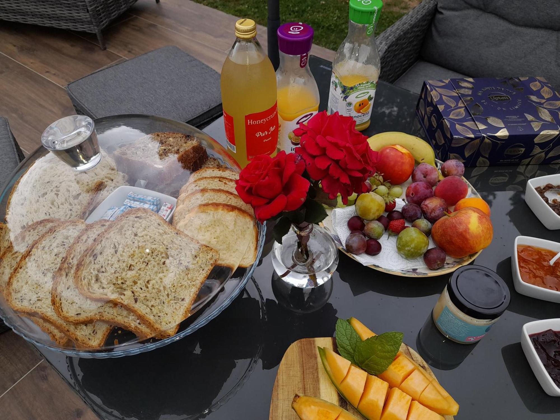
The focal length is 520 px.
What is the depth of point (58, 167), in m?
0.63
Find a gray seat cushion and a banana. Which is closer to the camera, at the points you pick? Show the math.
Gray seat cushion: at (151, 88), depth ≈ 121.7 cm
Banana: at (406, 142), depth ≈ 83.3 cm
Comparison: 83.3 < 121.7
Answer: banana
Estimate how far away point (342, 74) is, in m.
0.84
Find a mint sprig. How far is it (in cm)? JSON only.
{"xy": [367, 348], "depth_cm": 59.4}
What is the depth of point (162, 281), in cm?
57.5
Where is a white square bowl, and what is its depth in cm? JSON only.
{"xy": [121, 197], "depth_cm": 61.8}
